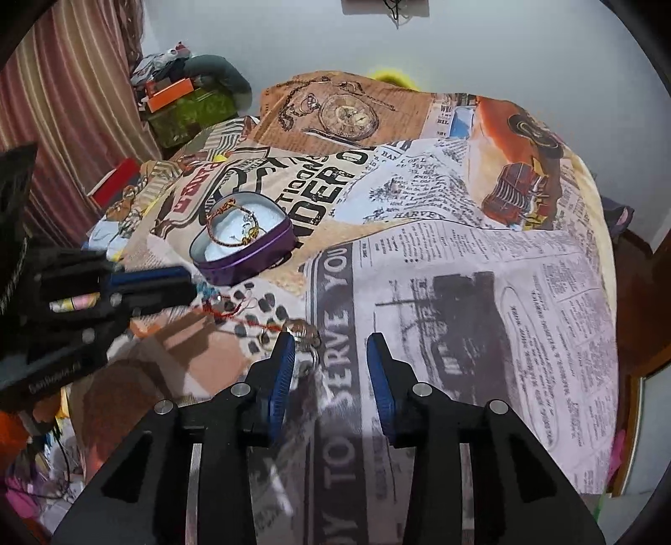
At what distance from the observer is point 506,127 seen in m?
0.40

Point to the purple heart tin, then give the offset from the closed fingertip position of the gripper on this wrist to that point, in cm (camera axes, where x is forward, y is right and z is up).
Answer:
(245, 247), offset (8.5, -7.1, 6.2)

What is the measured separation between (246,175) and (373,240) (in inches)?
9.03

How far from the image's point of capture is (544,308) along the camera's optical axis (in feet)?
0.53

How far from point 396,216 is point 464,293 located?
0.10 metres

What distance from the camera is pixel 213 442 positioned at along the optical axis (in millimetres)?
55

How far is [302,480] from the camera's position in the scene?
0.10 meters

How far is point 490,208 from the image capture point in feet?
0.79

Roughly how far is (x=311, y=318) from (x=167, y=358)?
0.346 ft

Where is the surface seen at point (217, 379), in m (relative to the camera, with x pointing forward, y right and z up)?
(0.140, -0.067, -0.062)

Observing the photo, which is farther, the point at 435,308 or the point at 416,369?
the point at 435,308

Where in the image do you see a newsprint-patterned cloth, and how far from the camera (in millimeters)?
(461, 268), 177 millimeters

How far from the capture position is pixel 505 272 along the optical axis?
17.6 cm

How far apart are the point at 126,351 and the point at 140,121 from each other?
6.062 feet

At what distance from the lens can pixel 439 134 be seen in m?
0.47

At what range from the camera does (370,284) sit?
6.86 inches

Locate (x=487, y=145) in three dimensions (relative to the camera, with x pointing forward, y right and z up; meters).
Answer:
(0.371, 0.302, 0.248)

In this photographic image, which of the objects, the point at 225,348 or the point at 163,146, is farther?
the point at 163,146

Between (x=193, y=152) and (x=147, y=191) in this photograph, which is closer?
(x=147, y=191)
